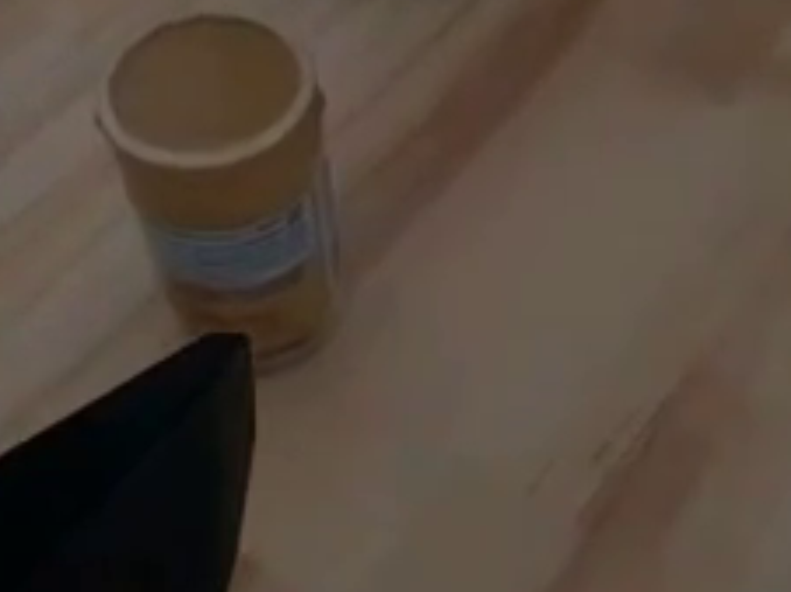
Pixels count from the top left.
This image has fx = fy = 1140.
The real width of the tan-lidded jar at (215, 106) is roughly 55 millimetres.
